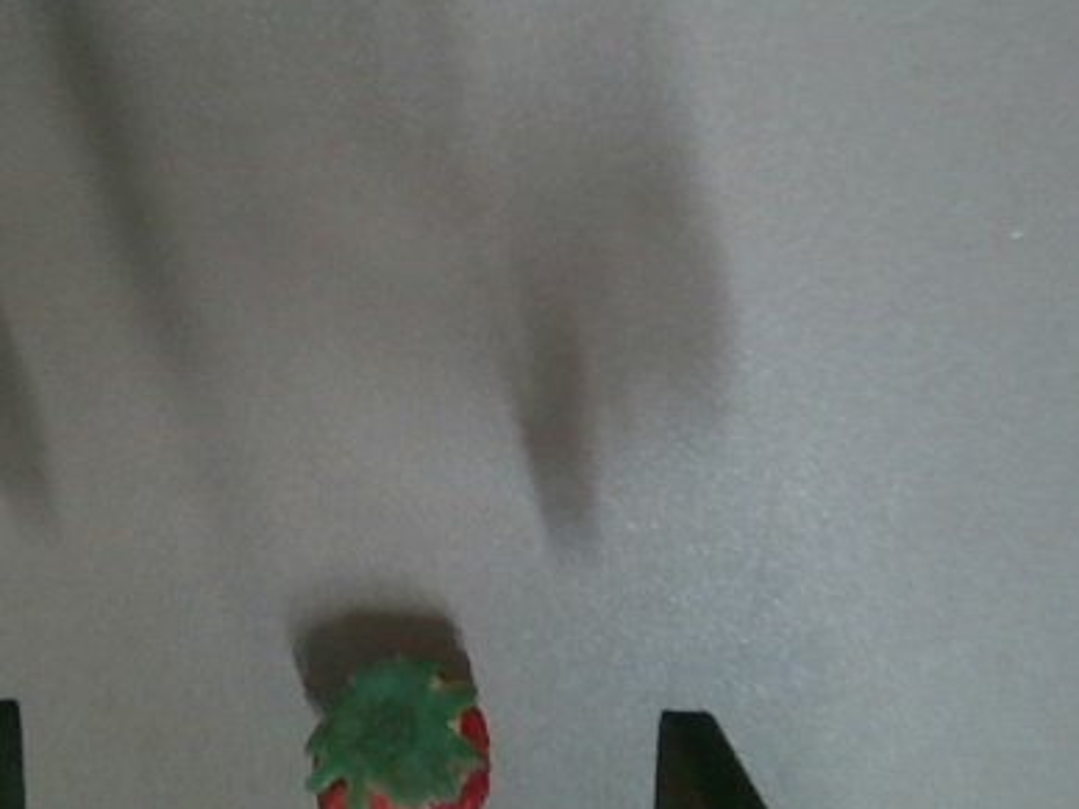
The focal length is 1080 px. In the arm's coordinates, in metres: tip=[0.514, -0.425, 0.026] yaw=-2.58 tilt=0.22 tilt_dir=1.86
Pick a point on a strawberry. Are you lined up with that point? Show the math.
Strawberry: at (396, 752)
Going straight down, the gripper lands at: (361, 656)
Gap right in the image ≈ 0.007 m
Gap up in the image ≈ -0.011 m
Image right, in the arm's axes = (cos(yaw), sin(yaw)) = (cos(-2.58), sin(-2.58)) = (-0.846, -0.533)
Image up, in the arm's axes = (-sin(yaw), cos(yaw)) = (0.533, -0.846)
Move = gap right × image right + gap up × image up = 0.007 × (-0.846, -0.533) + (-0.011) × (0.533, -0.846) = (-0.012, 0.006) m
New position = tip + move = (0.514, -0.425) + (-0.012, 0.006) = (0.502, -0.419) m
Distance to move = √((-0.012)² + 0.006²) = 0.013 m
Lined up (within 0.02 m)? 0.013 < 0.02, so yes
